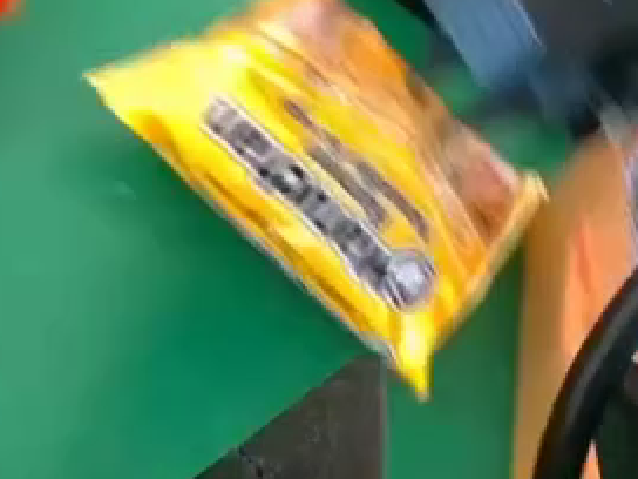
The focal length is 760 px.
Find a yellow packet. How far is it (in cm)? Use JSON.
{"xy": [345, 189], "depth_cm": 24.7}
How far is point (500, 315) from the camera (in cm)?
31.9
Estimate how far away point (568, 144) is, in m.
0.40
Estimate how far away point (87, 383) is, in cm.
21.2
